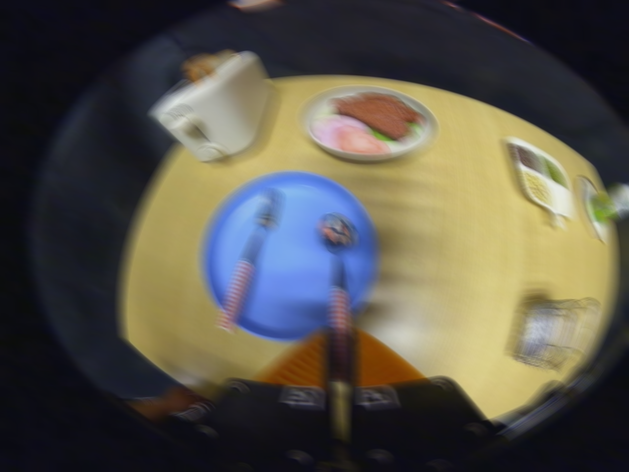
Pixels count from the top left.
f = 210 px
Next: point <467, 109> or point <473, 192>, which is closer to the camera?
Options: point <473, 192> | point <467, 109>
point <473, 192>
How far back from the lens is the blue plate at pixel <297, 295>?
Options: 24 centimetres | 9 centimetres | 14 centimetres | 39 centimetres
24 centimetres
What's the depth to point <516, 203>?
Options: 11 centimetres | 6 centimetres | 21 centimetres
21 centimetres
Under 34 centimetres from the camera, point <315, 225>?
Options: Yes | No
Yes
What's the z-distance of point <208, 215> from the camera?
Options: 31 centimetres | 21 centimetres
31 centimetres
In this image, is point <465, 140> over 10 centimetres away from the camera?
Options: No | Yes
Yes
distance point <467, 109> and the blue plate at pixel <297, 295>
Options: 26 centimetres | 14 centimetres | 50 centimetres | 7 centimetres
50 centimetres
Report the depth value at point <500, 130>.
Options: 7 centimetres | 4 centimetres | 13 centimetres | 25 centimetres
25 centimetres
